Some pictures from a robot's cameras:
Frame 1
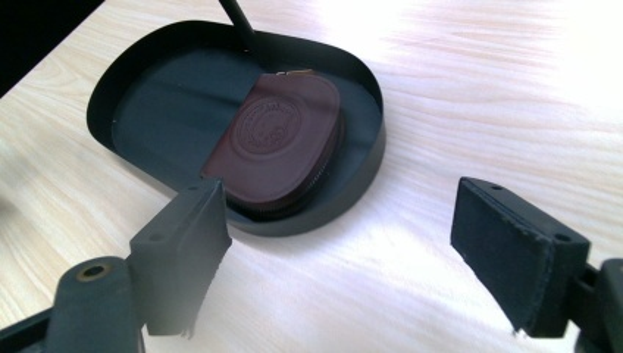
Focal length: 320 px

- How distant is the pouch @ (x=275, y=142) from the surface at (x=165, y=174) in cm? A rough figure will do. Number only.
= 12
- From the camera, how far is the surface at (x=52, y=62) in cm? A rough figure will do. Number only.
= 44
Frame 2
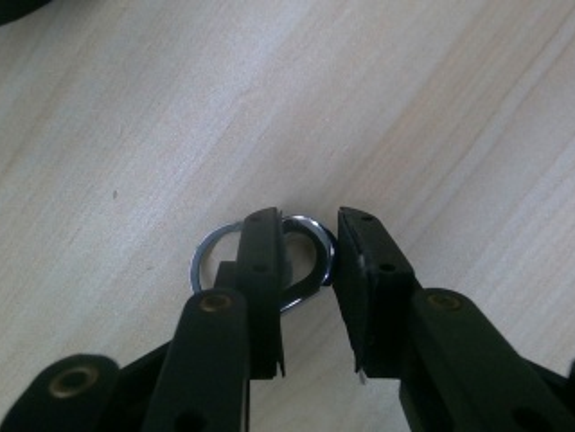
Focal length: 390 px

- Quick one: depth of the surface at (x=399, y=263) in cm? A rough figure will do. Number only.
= 8
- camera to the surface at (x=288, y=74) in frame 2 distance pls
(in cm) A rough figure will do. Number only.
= 11
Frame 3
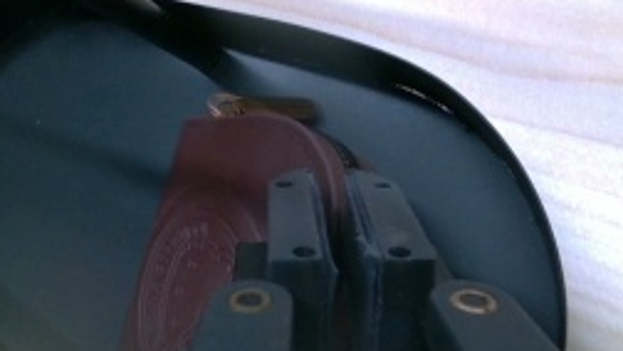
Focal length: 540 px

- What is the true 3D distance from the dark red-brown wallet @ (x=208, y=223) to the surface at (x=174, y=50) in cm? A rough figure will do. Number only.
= 8
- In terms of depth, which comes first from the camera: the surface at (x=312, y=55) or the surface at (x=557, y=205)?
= surface at (x=557, y=205)
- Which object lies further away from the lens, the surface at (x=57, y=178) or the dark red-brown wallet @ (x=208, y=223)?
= surface at (x=57, y=178)
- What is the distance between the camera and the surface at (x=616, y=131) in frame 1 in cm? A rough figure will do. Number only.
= 19
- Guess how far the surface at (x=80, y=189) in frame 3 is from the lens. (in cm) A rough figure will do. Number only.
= 22
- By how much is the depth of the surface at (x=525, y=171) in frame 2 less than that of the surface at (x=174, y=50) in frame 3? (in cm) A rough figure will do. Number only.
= 7
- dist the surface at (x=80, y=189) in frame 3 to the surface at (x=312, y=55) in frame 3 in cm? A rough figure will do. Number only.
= 12
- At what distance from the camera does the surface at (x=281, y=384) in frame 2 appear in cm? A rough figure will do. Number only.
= 12
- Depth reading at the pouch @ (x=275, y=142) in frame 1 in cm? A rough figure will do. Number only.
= 22
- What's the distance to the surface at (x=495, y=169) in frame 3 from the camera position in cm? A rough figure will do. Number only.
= 15
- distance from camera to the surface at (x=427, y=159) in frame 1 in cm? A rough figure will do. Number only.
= 21
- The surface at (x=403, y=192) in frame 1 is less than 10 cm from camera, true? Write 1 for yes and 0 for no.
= 0
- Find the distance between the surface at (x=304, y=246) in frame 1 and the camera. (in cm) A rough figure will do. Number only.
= 21
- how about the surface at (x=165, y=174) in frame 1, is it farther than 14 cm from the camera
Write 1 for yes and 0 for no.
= 1
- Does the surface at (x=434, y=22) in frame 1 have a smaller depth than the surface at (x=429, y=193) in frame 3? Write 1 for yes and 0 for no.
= 0
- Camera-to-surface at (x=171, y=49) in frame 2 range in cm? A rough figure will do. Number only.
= 11
